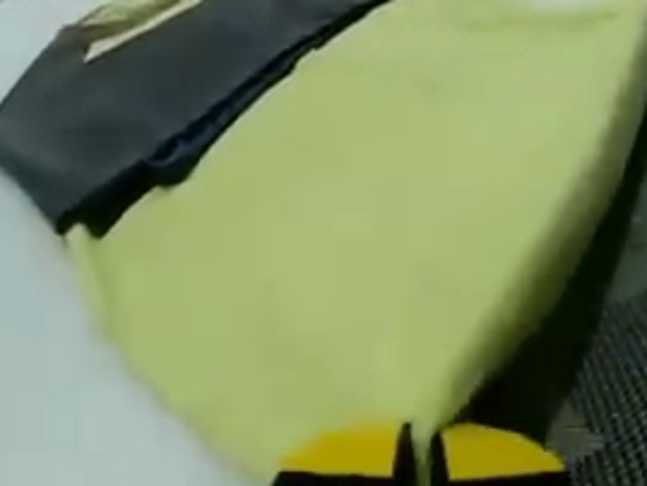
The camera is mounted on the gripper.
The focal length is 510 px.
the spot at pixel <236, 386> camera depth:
19 cm.
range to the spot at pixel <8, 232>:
25 cm.
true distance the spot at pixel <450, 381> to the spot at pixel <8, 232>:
25 cm.
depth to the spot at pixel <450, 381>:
12 cm.
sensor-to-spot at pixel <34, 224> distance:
25 cm.
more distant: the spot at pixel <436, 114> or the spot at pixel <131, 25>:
The spot at pixel <131, 25>.
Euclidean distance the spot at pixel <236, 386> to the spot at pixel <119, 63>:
24 cm.
